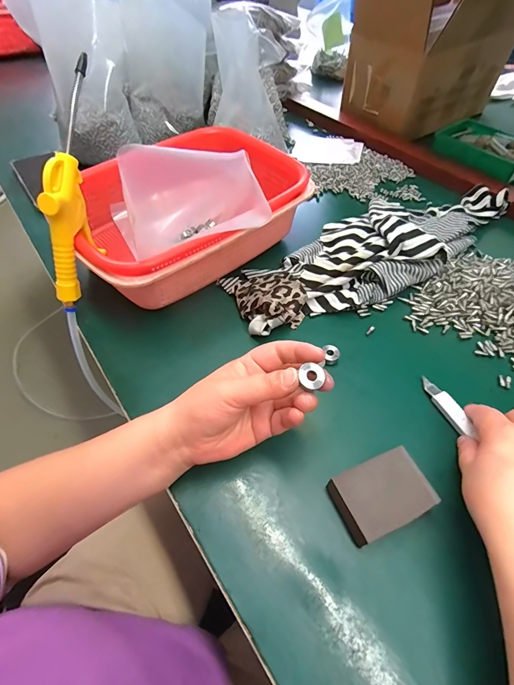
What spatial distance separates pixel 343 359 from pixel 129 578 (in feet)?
1.187

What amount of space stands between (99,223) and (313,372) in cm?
38.2

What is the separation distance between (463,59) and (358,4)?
207 mm

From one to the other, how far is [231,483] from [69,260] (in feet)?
0.882

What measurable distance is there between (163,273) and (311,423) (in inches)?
8.14

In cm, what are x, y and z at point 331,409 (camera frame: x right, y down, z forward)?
(7.4, 6.6, 34.5)

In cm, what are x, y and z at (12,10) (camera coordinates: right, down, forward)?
(-38.3, -52.0, 54.7)

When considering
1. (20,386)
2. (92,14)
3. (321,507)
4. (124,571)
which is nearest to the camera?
(321,507)

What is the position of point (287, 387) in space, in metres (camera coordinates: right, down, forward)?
(0.022, 0.032, 0.248)

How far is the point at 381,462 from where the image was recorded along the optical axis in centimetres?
28.0

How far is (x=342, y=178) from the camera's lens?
0.587 metres

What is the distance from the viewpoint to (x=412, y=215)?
0.501m

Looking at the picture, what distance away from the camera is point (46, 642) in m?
0.217

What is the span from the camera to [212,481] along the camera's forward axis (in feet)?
0.963

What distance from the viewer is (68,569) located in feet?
1.420

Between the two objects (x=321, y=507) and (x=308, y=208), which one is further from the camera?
(x=308, y=208)

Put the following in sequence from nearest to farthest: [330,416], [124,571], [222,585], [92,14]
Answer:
[222,585] < [330,416] < [124,571] < [92,14]

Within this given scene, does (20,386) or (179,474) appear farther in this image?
(20,386)

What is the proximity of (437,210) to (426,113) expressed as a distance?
0.946 feet

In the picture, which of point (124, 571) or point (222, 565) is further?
point (124, 571)

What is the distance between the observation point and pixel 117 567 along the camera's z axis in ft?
1.379

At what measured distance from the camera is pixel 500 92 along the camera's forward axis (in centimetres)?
80.4

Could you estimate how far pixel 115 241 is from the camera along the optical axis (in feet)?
1.545
